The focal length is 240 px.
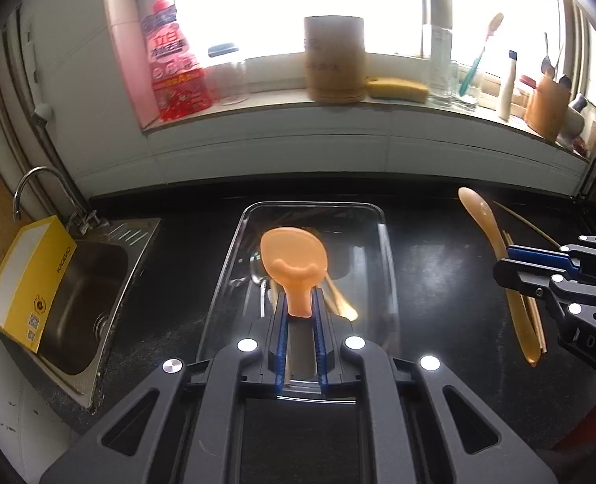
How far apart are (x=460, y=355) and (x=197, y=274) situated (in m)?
0.394

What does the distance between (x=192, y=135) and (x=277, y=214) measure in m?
0.219

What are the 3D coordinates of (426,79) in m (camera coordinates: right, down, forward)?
(0.231, -0.289, 0.316)

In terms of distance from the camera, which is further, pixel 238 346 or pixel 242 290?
pixel 242 290

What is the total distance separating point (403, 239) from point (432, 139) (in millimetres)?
189

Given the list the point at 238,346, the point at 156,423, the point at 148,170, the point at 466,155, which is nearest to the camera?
the point at 156,423

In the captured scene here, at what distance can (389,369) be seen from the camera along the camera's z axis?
0.214 feet

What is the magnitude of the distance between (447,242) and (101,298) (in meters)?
0.618

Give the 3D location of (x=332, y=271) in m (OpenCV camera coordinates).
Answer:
(0.049, 0.041, 0.336)

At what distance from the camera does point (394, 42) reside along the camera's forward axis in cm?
30.6

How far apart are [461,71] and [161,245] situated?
2.109ft

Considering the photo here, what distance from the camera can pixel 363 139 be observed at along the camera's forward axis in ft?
1.224

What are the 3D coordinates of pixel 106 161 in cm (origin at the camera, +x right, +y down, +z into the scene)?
(-45.2, -18.8, 41.6)

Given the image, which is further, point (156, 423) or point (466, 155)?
point (466, 155)

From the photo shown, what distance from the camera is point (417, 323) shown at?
27.2cm

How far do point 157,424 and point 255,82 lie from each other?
1.581 ft

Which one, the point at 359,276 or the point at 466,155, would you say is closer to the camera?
the point at 359,276

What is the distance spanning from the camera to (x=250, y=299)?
317 mm

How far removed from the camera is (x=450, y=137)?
1.119 ft

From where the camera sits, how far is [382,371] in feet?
0.211

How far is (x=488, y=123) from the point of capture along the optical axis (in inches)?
11.79

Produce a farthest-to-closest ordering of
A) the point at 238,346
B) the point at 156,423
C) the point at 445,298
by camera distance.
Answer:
the point at 445,298
the point at 238,346
the point at 156,423

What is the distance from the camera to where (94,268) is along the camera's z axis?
377 mm
